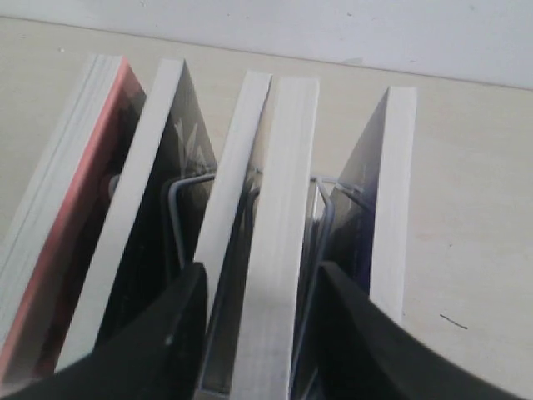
> Would the grey-white-spined book near <280, 167> remain out ahead of the end effector after it moves 1 inch forward?
1) No
2) Yes
2
> Sideways and up-down adjustment to point the claw at the grey-white-spined book near <280, 167>?
1) 0.3 inches to the right, then 0.9 inches down
2) 0.3 inches to the right, then 0.9 inches up
2
